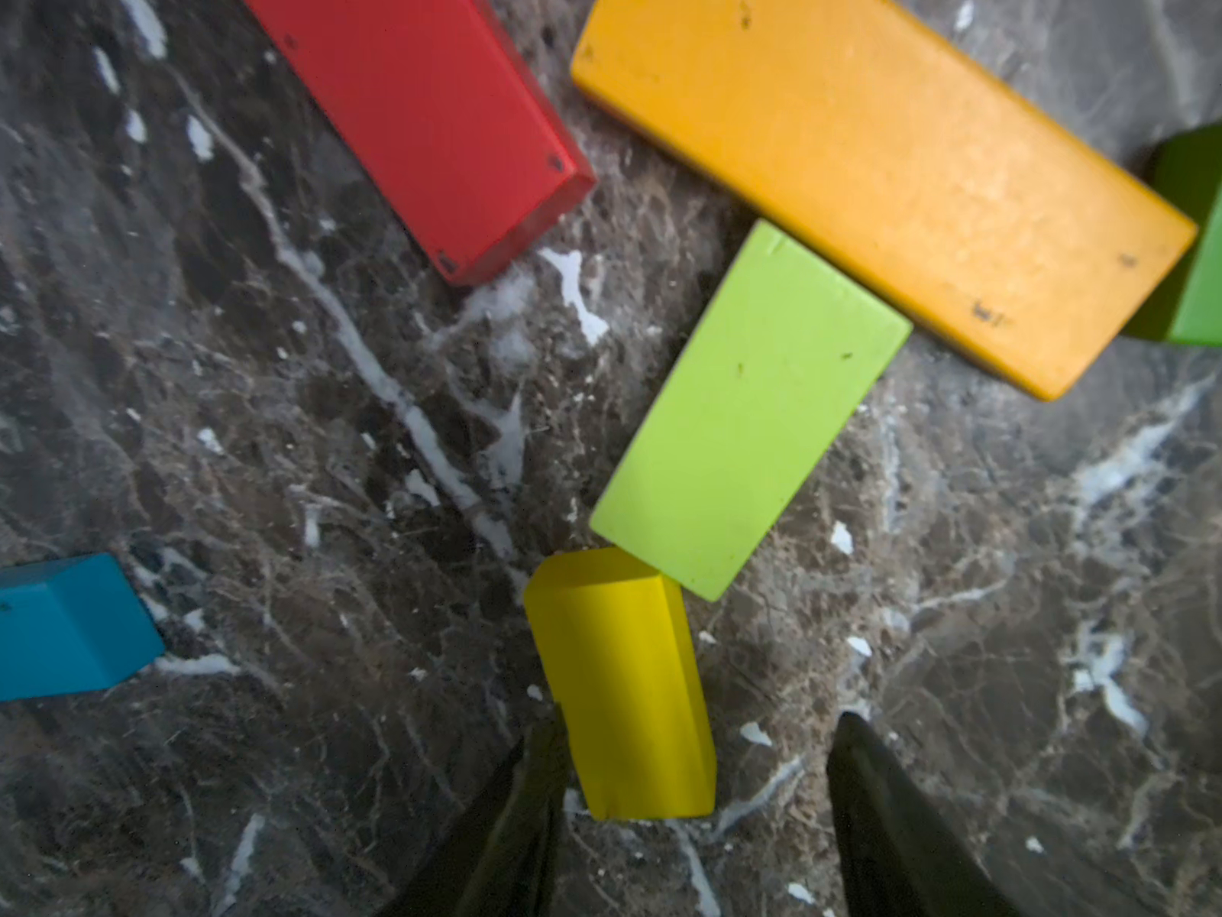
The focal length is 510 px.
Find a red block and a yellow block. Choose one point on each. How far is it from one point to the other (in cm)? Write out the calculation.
Red block: pixel (413, 71), depth ≈ 7.8 cm
Yellow block: pixel (831, 109), depth ≈ 7.4 cm
Difference in the image plane ≈ 6.3 cm
Depth difference = 7.8 - 7.4 = 0.4 cm
Distance = √(difference in the image plane² + depth difference²) = √(6.3² + 0.4²) = 6.3 cm
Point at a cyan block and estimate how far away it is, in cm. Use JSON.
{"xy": [92, 644], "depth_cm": 12.4}
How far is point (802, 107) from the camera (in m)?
0.074
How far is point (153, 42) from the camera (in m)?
0.094
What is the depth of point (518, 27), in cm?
8.8
